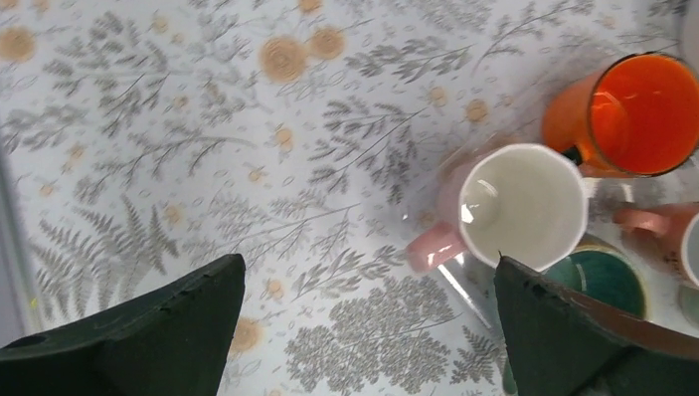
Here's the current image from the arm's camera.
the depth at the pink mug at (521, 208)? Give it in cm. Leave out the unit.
32.5
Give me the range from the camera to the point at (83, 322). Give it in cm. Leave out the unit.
8.8
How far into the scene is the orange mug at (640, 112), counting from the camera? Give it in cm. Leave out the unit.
34.2
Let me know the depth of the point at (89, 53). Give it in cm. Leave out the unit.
37.5
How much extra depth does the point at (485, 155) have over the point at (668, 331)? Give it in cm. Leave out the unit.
19.4
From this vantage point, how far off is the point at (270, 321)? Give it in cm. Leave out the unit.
37.8
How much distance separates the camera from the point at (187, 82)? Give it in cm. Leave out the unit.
37.5
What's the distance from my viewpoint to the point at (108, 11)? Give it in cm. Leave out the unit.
37.5
